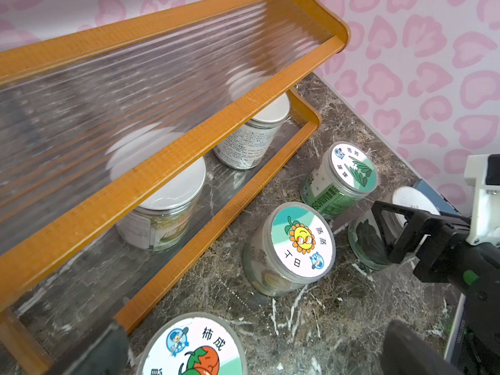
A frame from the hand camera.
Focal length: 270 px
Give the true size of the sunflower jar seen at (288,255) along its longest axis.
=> About 11.3cm
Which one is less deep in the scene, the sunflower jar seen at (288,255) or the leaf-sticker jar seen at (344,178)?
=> The sunflower jar
